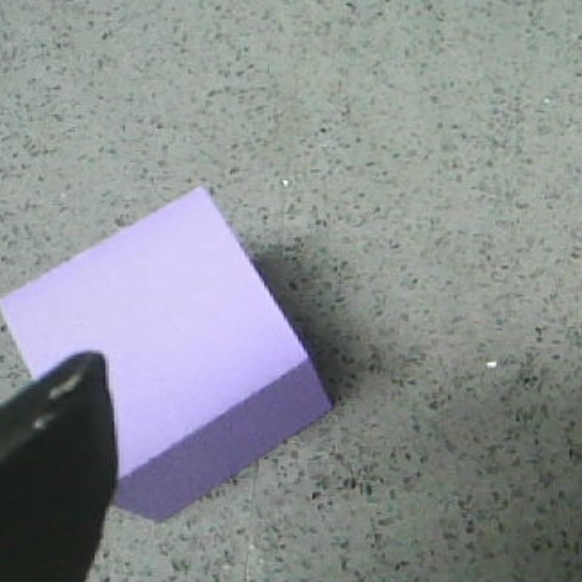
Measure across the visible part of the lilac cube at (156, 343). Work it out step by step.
Actual span ~ 7.9 cm
Endpoints: (96, 244), (235, 472)
Apparent span = sqrt((235 - 96)**2 + (472 - 244)**2) = 267 px
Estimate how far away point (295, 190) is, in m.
0.312
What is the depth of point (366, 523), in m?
0.262
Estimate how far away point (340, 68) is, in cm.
33.5
